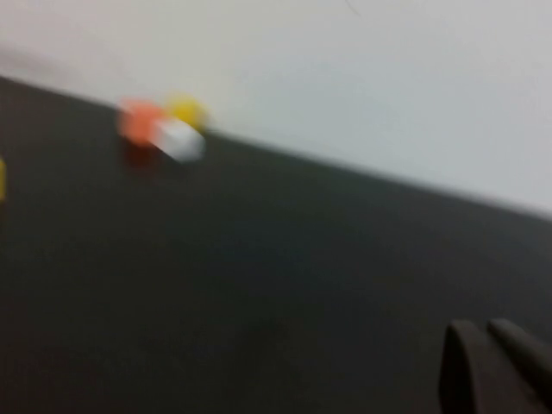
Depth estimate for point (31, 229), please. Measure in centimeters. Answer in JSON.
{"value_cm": 41.6}
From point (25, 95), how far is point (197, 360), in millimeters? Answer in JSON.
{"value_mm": 433}
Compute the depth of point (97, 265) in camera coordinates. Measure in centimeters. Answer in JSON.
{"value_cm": 39.8}
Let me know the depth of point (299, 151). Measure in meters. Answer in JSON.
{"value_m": 0.660}
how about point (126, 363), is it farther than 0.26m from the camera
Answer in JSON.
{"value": true}
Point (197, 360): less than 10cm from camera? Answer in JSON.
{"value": false}
